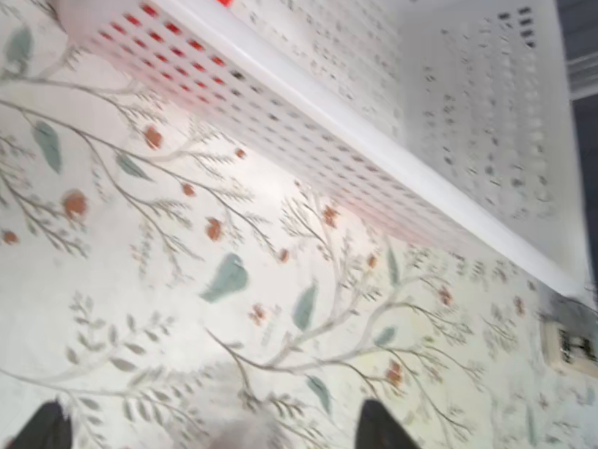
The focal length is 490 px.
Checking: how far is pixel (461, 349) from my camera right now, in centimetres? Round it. approx. 43 centimetres
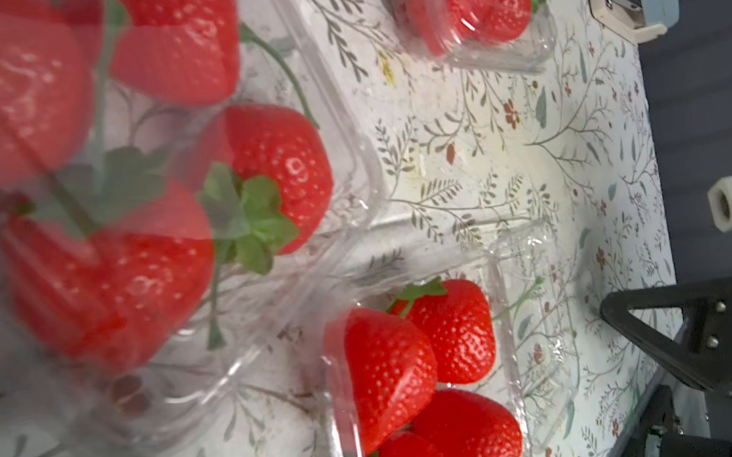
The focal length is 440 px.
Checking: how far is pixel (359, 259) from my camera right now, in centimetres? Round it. approx. 18 centimetres
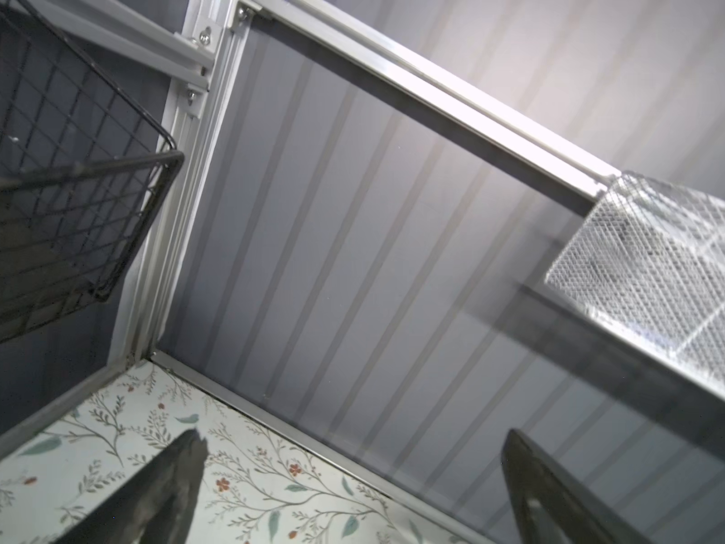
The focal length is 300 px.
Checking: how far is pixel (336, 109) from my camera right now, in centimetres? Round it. approx. 35 centimetres
